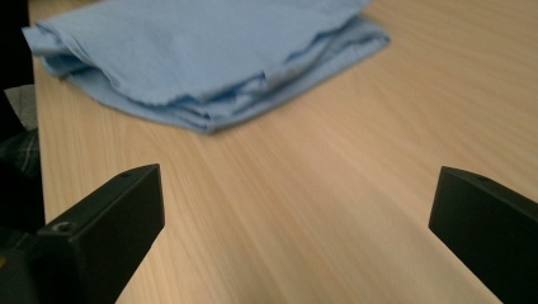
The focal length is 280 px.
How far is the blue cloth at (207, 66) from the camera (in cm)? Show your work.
True size ≈ 28.8 cm
Edges: (45, 66), (348, 66)
Size in the image = 348 - 45 = 303 px
Depth = focal length · true size / size in the image = 280 · 28.8 / 303 = 26.6 cm
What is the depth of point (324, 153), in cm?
19.1
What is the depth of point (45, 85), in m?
0.276
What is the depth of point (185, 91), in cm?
24.1
